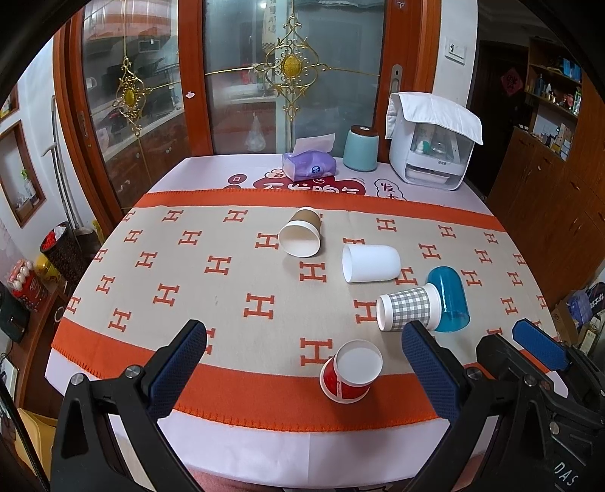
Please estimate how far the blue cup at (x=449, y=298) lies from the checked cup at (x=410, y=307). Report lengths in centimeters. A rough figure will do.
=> roughly 8 centimeters
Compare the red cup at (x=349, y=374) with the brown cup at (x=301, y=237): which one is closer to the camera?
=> the red cup
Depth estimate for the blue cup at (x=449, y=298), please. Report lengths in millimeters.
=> roughly 301 millimeters
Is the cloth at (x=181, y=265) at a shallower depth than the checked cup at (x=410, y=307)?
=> no
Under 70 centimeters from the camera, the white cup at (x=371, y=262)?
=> yes
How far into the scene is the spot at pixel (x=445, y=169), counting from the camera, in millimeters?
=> roughly 599 millimeters
